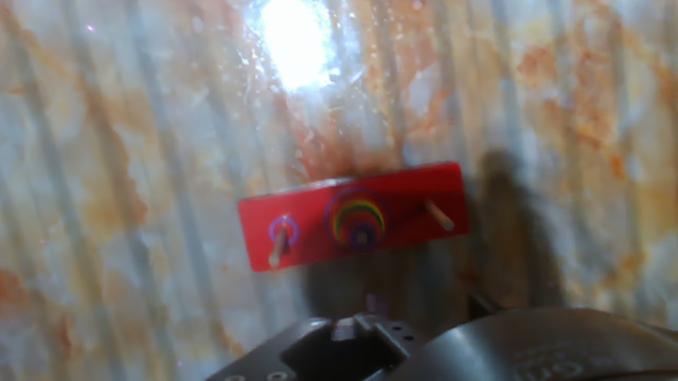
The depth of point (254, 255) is 38.0 cm.
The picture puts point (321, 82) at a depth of 37.2 cm.
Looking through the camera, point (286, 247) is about 38.0 cm away.
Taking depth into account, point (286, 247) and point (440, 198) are 12.8 cm apart.
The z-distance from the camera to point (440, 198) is 38.2 cm.
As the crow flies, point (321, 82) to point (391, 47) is 6.0 cm.
